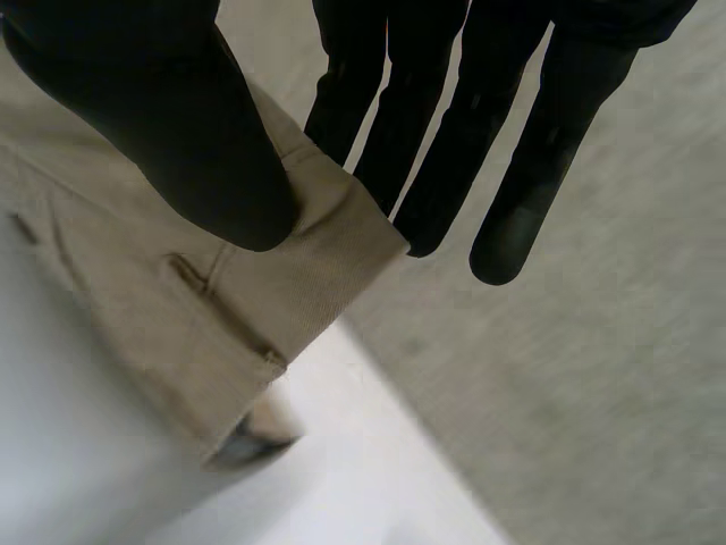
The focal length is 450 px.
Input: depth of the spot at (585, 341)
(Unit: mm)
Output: approximately 583mm
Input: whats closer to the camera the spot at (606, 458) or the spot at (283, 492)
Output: the spot at (283, 492)
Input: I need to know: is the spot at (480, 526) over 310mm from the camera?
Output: yep
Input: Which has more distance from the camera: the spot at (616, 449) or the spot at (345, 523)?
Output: the spot at (616, 449)
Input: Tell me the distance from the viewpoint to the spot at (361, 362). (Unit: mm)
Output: approximately 674mm
